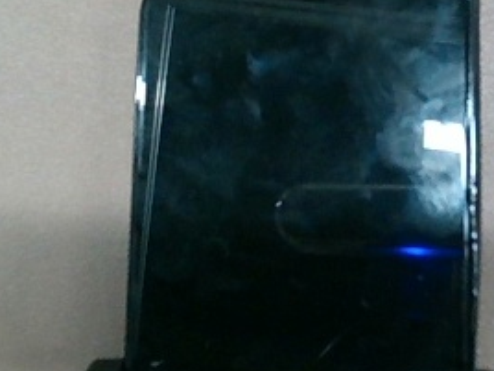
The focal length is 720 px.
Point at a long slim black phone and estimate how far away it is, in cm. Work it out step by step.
Pixel: (301, 353)
Edges: (131, 270), (474, 270)
Size in the image = 474 - 131 = 343 px
True size ≈ 6.5 cm
Depth = focal length * true size / size in the image = 720 * 6.5 / 343 = 13.6 cm
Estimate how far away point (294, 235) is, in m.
0.133
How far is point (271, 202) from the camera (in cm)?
13.4
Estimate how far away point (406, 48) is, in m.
0.134
